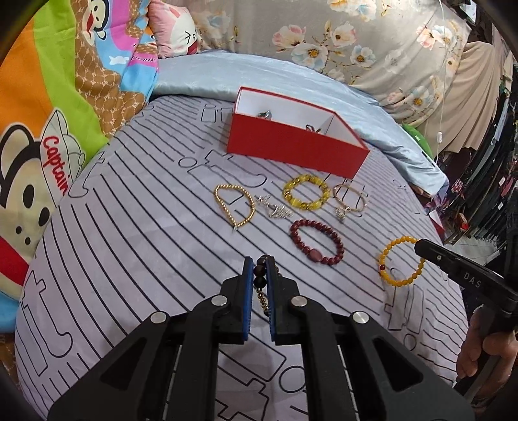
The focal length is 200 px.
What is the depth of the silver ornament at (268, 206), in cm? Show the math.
Physical span ≈ 4.2 cm
Opposite edges: (256, 199), (287, 217)
Span in pixels = √((287 - 256)² + (217 - 199)²) = 36 px
Distance from the camera = focal length × physical span / span in pixels = 200 × 4.2 / 36 = 23.3 cm
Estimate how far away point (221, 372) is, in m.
0.11
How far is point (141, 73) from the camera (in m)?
0.35
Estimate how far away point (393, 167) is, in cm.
45.9
